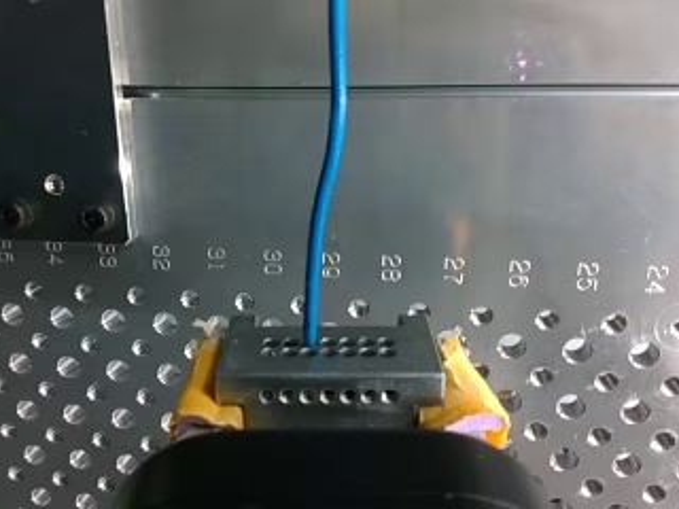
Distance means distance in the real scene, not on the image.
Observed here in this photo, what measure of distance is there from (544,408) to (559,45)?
0.114m

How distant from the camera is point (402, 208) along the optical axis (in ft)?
0.667

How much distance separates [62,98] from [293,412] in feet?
0.468

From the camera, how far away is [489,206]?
20.0 centimetres

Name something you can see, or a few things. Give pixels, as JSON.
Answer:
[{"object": "thin blue cable", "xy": [332, 160]}]

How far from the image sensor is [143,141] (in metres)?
0.210

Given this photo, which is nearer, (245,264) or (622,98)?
(622,98)

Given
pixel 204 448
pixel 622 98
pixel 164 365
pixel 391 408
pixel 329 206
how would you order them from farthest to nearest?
pixel 164 365 > pixel 329 206 > pixel 622 98 > pixel 391 408 > pixel 204 448

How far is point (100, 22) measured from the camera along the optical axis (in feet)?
0.646

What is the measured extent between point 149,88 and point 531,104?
0.118 metres

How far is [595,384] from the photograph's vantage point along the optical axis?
210 millimetres

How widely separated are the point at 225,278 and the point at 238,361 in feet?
0.326

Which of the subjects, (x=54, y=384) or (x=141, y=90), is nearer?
(x=141, y=90)

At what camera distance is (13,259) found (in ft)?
0.751

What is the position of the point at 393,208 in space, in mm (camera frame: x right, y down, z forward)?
(17, -14, 204)

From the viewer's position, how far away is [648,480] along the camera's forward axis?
216 mm

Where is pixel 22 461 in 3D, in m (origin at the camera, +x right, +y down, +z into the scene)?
(-0.128, 0.084, 0.253)

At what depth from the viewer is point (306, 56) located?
195mm
